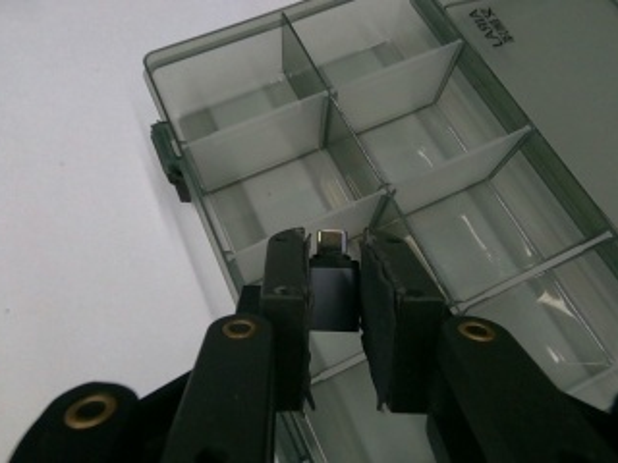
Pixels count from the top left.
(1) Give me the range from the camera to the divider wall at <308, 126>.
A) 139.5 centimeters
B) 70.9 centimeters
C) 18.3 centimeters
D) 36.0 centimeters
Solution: C
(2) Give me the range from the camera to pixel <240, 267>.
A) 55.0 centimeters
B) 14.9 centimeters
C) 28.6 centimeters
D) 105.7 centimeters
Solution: B
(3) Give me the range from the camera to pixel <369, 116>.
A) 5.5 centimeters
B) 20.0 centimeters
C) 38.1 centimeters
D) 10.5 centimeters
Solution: B
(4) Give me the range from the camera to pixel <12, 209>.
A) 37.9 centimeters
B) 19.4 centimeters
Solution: B
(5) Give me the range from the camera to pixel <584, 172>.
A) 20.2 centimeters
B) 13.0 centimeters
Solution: A
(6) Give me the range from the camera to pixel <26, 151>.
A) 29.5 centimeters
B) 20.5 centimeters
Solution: B
